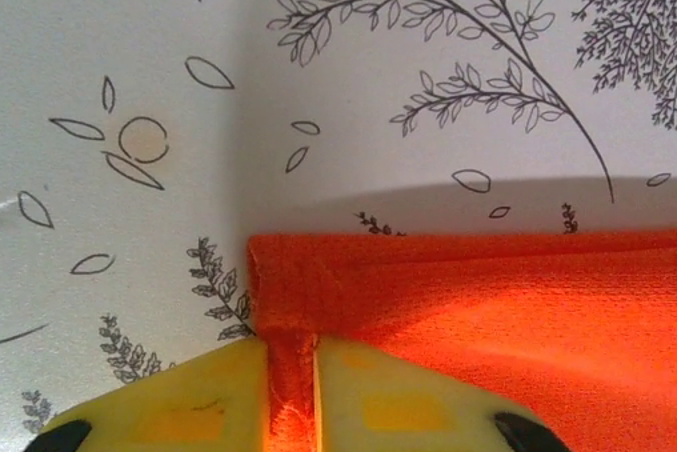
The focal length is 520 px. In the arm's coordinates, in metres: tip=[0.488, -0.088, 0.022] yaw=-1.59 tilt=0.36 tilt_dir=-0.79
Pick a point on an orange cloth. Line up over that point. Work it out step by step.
Orange cloth: at (580, 327)
Where the gripper would land: (291, 361)
Gap right in the image ~ 0.062 m
Gap up in the image ~ -0.002 m
Image right, in the arm's axes = (cos(yaw), sin(yaw)) = (cos(-1.59), sin(-1.59)) = (-0.019, -1.000)
Image up, in the arm's axes = (-sin(yaw), cos(yaw)) = (1.000, -0.019)
Move = gap right * image right + gap up * image up = 0.062 * (-0.019, -1.000) + (-0.002) * (1.000, -0.019) = (-0.003, -0.062) m
Target = tip + move = (0.488, -0.088) + (-0.003, -0.062) = (0.485, -0.150) m
Distance to move = sqrt((-0.003)**2 + (-0.062)**2) = 0.062 m
Lined up before the move (within 0.02 m)? 0.062 >= 0.02, so no
